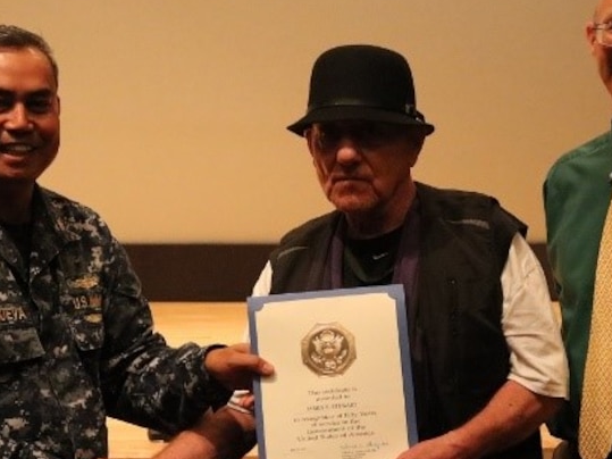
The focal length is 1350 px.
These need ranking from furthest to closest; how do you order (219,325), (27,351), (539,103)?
(539,103), (219,325), (27,351)

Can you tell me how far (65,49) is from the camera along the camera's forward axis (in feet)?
18.3

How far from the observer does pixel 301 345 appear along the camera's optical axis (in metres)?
1.86

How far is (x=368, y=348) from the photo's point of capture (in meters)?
1.85

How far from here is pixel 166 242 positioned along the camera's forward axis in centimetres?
567

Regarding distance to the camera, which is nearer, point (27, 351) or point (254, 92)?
point (27, 351)

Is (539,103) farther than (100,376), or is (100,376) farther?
(539,103)

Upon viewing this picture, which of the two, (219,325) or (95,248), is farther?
(219,325)

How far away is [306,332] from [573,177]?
67cm

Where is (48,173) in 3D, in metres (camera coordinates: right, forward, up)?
(-1.07, 5.60, 0.23)

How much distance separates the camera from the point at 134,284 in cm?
204

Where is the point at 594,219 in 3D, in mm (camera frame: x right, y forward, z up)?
(474, 2210, 16)

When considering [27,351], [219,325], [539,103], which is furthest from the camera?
[539,103]

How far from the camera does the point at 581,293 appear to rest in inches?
85.9

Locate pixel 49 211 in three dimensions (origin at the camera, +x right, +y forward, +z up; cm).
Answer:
(-36, 192, 2)

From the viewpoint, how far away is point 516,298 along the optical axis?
6.30ft

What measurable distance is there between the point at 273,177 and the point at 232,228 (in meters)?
0.28

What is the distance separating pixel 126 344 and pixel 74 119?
3.70 m

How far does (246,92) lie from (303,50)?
29cm

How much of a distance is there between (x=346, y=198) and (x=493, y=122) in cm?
384

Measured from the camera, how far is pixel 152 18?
5.57m

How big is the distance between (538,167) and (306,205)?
995mm

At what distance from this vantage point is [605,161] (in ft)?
7.33
